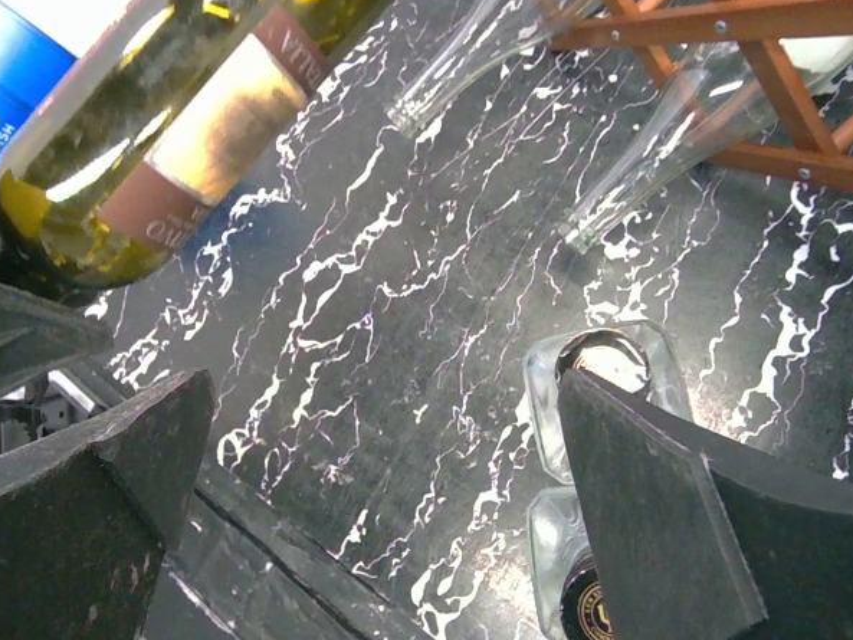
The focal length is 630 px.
In a list sorted by decreasing x-coordinate, would an object exactly at the image centre come before or after the bottle near (199, 107)?
before
Would shoving the rack near (796, 101) rightward bring it closer to the middle of the picture?
no
If the camera had to dodge the rack near (796, 101), which way should it dodge, left or right?
left
